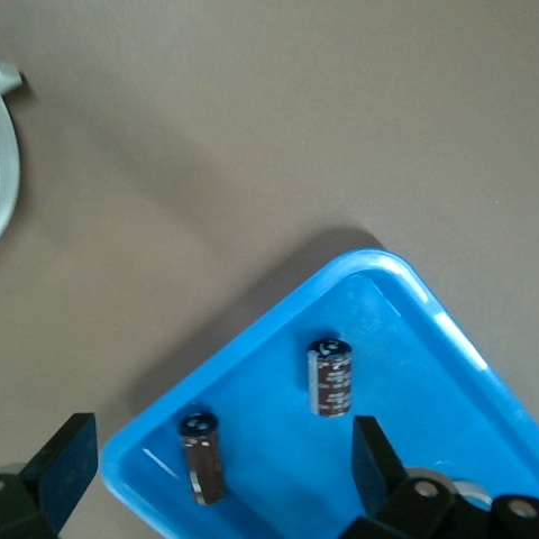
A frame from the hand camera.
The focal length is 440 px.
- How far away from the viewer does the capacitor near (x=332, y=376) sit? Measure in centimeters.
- It's about 28.7 centimeters away.
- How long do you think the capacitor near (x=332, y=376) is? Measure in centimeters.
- I'd say 5.2 centimeters.
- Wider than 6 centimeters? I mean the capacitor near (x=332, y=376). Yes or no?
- No
